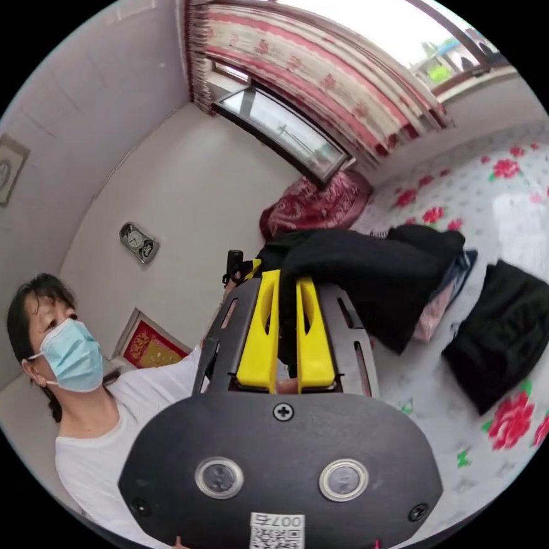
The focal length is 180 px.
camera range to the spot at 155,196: 157 centimetres
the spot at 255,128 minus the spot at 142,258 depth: -35 centimetres
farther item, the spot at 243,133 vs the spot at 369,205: the spot at 243,133
